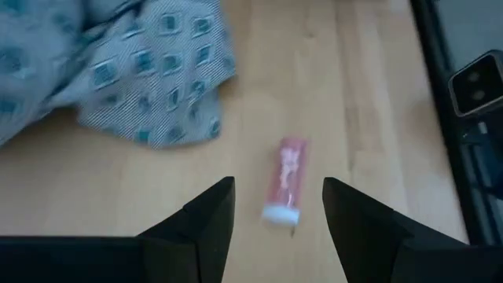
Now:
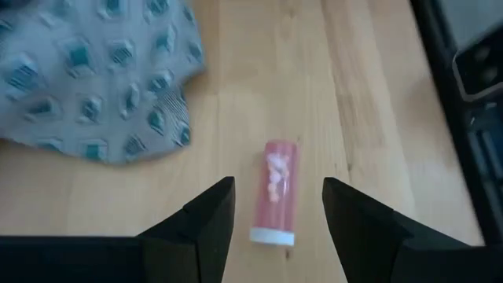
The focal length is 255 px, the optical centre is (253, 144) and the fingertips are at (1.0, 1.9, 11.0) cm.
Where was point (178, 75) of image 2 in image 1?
[214, 81]
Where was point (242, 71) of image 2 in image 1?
[265, 81]
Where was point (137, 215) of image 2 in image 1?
[171, 195]
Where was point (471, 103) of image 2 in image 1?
[463, 119]
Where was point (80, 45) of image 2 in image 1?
[145, 55]
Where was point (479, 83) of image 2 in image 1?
[470, 103]
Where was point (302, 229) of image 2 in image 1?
[306, 213]
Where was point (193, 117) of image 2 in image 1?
[223, 115]
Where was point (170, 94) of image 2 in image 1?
[207, 95]
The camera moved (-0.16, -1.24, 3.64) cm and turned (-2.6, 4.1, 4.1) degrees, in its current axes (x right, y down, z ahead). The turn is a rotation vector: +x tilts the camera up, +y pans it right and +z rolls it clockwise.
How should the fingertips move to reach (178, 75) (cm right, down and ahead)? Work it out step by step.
Same point in image 1: (214, 81)
Lens distortion: small
With the camera's turn undone = (214, 81) rotated by (2.6, -4.1, -4.1) degrees = (190, 71)
Shift in x = 190 − 178 = 12 px
Pixels from centre = 190 − 253 = -63 px
Depth = (focal length × move right − pixels from centre × move ahead) ÷ shift = (255 × (-0.16) − (-63) × 3.64) ÷ 12 = (-40.8 − (-229.32)) ÷ 12 = 188.52 ÷ 12 = 15.7 cm
Right of the camera = (x − centre x) × depth ÷ focal length = (178 − 253) × 15.7 ÷ 255 = -4.6 cm
Down from the camera = (y − centre y) × depth ÷ focal length = (75 − 144) × 15.7 ÷ 255 = -4.2 cm
From the fingertips = (right, down, depth) − fingertips = (-4.6, -4.2, 15.7) − (1.0, 1.9, 11.0) = (-5.6, -6.1, 4.7) cm
Between the fingers? no
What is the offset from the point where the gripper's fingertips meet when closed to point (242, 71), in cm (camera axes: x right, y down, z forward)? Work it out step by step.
Same point in image 1: (265, 81)
Lens distortion: small
With the camera's turn undone = (265, 81) rotated by (2.6, -4.1, -4.1) degrees = (242, 69)
Shift in y = 69 − 71 = -2 px, too small to triangulate
Depth by eye ≈ 19.5 cm
Right of the camera = (x − centre x) × depth ÷ focal length = (242 − 253) × 19.5 ÷ 255 = -0.8 cm
Down from the camera = (y − centre y) × depth ÷ focal length = (71 − 144) × 19.5 ÷ 255 = -5.6 cm
From the fingertips = (right, down, depth) − fingertips = (-0.8, -5.6, 19.5) − (1.0, 1.9, 11.0) = (-1.8, -7.5, 8.5) cm
Between the fingers? no
